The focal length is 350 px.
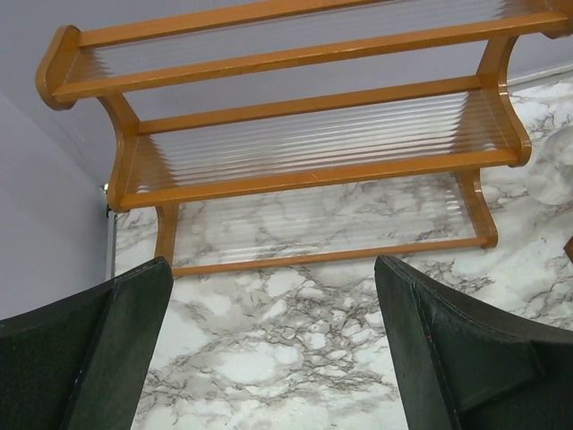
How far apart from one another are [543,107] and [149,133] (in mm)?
669

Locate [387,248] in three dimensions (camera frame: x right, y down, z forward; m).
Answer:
(0.138, 0.041, 0.497)

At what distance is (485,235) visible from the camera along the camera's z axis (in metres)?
0.490

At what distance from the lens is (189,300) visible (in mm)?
525

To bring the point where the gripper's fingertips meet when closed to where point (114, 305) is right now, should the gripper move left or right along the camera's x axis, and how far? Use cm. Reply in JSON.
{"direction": "left", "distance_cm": 4.3}

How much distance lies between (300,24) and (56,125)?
1.395ft

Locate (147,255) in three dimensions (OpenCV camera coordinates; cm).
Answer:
(-23.3, 5.9, 57.3)

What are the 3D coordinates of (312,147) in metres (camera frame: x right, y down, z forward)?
(0.028, -0.093, 0.451)

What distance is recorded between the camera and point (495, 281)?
48.1 centimetres

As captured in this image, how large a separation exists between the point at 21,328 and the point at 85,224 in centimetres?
59.3

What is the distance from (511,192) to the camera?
545 millimetres

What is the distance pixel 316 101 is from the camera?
1.558 feet

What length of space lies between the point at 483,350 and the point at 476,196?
50.0 centimetres

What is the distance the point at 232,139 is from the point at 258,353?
292 millimetres

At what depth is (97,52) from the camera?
1.245 ft

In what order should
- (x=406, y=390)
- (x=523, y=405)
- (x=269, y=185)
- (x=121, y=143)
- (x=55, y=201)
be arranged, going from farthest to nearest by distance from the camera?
(x=55, y=201) > (x=121, y=143) > (x=269, y=185) > (x=406, y=390) > (x=523, y=405)

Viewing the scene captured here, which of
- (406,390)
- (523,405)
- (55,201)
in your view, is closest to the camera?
(523,405)

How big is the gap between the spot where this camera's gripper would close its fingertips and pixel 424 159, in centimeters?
31.6

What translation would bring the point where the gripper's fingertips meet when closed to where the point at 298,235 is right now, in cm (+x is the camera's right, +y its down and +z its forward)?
(2.1, 0.6, 40.8)

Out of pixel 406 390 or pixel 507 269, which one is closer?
pixel 406 390

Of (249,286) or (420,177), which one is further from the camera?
(420,177)

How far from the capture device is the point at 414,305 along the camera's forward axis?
0.344ft

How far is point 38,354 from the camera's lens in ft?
0.228

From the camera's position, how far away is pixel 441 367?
8.8 centimetres

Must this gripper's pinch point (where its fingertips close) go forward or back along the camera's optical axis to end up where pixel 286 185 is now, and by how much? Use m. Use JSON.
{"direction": "forward", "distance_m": 0.264}

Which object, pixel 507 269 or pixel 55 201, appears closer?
pixel 507 269

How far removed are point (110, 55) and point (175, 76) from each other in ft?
0.368
